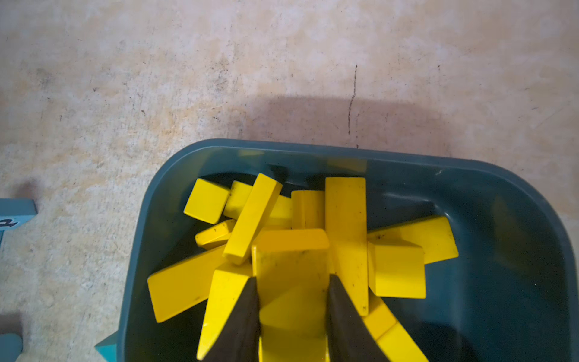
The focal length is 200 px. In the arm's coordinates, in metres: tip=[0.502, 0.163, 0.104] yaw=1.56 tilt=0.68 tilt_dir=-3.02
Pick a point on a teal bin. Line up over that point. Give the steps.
Teal bin: pixel (497, 311)
Going straight down, the gripper lands at: (292, 293)
Offset right in the picture ~ 0.131 m
Offset up in the picture ~ -0.021 m
Picture right, in the arm's axes = (cos(yaw), sin(yaw)) = (cos(1.56), sin(1.56)) = (0.011, 1.000)
Picture up, in the arm's axes = (-sin(yaw), cos(yaw)) = (-1.000, 0.011)
Move = offset right * picture right + offset up * picture up = 0.131 * (0.011, 1.000) + (-0.021) * (-1.000, 0.011) = (0.022, 0.131) m
New position = tip + move = (0.502, 0.163) + (0.022, 0.131) = (0.524, 0.294) m
Distance to move = sqrt(0.022**2 + 0.131**2) = 0.133 m
Lined up to begin with (within 0.02 m)? 0.133 >= 0.02, so no
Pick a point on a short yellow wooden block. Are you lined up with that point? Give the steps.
Short yellow wooden block: pixel (179, 285)
Going straight down, the gripper lands at: (292, 293)
Offset right in the picture ~ -0.082 m
Offset up in the picture ~ -0.010 m (measured parallel to the ground, though from here the point appears above the landing spot)
Picture right, in the arm's axes = (cos(yaw), sin(yaw)) = (cos(1.56), sin(1.56)) = (0.011, 1.000)
Picture up, in the arm's axes = (-sin(yaw), cos(yaw)) = (-1.000, 0.011)
Move = offset right * picture right + offset up * picture up = -0.082 * (0.011, 1.000) + (-0.010) * (-1.000, 0.011) = (0.009, -0.082) m
New position = tip + move = (0.502, 0.163) + (0.009, -0.082) = (0.511, 0.081) m
Distance to move = sqrt(0.009**2 + (-0.082)**2) = 0.082 m
Lined up (within 0.02 m)? 0.082 >= 0.02, so no
